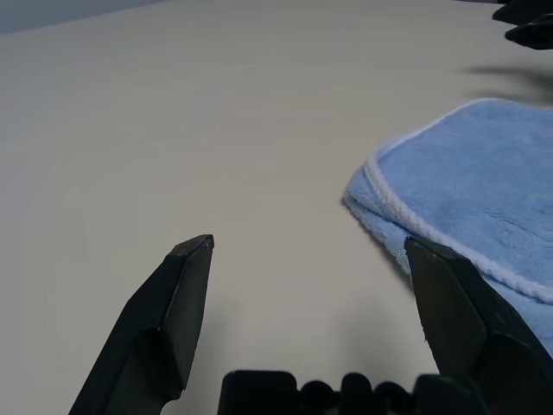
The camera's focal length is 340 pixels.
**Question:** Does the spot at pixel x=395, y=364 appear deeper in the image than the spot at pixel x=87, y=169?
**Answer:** no

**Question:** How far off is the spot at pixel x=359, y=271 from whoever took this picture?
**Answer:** about 192 mm

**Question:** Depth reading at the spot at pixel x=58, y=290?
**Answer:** about 189 mm

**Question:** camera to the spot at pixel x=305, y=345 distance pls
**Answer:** about 162 mm

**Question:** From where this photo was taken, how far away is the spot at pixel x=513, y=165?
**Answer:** about 234 mm

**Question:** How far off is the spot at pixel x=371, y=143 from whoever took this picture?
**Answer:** about 286 mm

